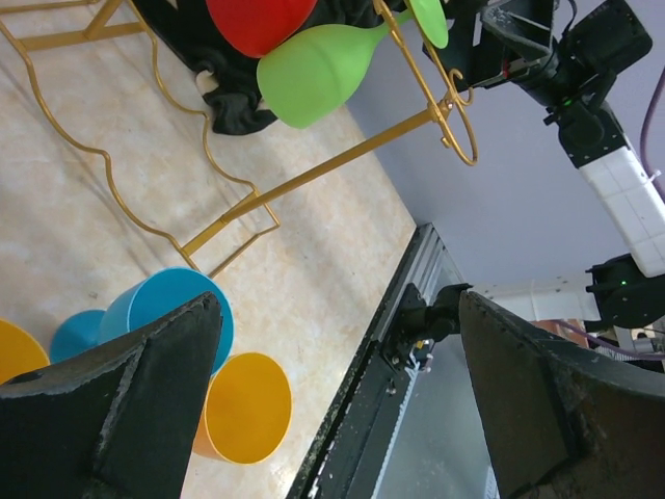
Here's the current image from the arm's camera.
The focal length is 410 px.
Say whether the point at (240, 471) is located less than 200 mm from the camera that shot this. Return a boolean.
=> false
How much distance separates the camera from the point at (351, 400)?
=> 639 mm
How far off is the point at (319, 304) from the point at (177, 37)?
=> 424 mm
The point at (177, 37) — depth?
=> 532 mm
